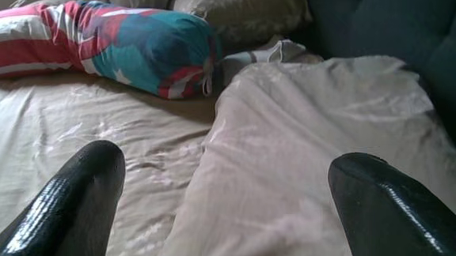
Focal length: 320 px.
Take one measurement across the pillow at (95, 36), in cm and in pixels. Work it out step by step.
Actual size ~ 19.1 cm
Edges: (91, 72), (100, 3)
Size in the image = sqrt((100 - 91)**2 + (72 - 3)**2) = 70 px
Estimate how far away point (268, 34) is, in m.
0.912
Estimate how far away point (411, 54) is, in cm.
58.3
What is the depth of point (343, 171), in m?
0.094
